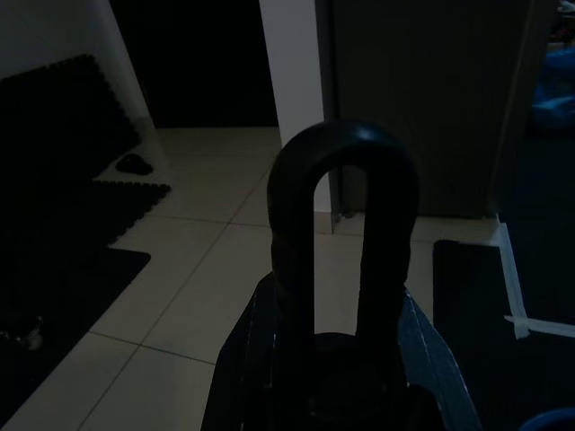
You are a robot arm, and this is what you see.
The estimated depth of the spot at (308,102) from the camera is 100.8 cm.
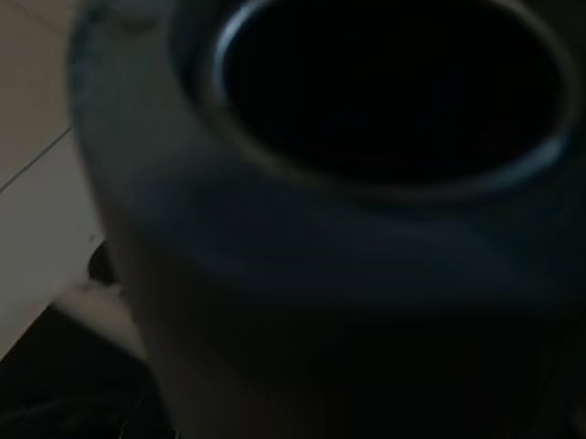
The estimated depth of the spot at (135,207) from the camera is 4.4 cm.
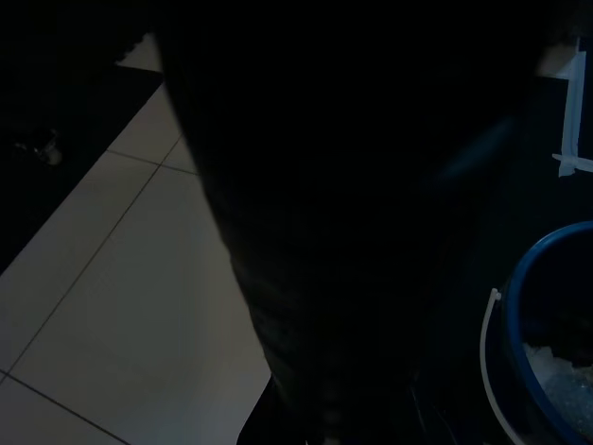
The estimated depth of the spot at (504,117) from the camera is 6.0 cm.
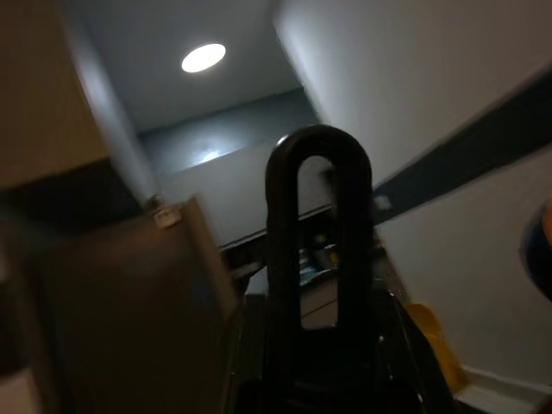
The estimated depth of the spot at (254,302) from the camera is 8.1 cm.
